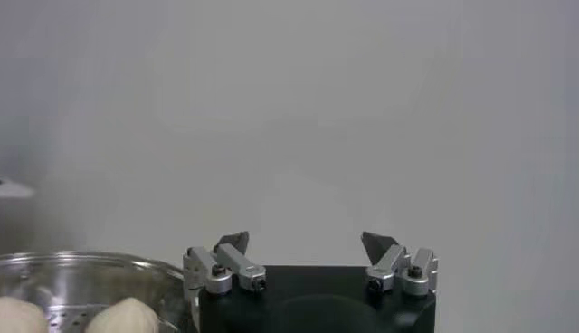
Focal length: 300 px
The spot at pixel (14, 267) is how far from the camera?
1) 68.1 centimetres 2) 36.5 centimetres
2

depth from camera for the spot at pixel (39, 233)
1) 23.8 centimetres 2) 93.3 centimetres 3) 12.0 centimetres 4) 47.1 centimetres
2

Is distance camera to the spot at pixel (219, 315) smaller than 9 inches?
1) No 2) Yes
2

